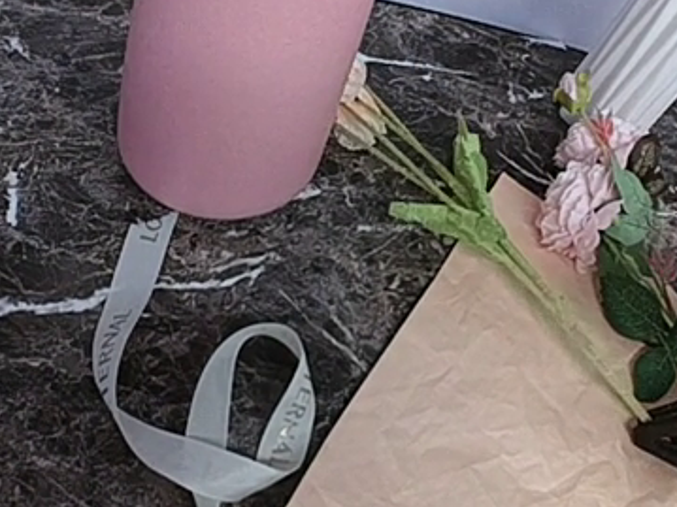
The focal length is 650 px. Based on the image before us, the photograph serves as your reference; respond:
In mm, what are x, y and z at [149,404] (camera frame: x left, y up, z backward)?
(92, -71, -297)

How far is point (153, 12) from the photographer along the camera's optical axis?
10.62 inches

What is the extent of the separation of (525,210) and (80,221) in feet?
0.96

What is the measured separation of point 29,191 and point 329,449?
0.22 metres

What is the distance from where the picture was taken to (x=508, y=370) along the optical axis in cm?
36.1

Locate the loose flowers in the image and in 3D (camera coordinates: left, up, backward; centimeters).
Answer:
(581, 200), at (-15.4, 3.5, -39.0)

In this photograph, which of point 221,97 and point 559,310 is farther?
point 559,310

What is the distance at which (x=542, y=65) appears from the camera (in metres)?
0.56

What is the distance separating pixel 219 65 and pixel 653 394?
12.76 inches

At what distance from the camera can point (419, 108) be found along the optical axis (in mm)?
472

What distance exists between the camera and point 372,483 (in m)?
0.30

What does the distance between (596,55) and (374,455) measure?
1.198 ft

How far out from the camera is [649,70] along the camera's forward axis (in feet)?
1.44

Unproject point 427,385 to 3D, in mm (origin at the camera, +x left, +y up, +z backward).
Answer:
(-47, -71, -341)

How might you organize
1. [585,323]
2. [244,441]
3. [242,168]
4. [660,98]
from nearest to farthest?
[244,441]
[242,168]
[585,323]
[660,98]

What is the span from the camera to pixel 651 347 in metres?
0.39

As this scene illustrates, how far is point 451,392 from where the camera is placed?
34.3cm

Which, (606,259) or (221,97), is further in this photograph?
(606,259)
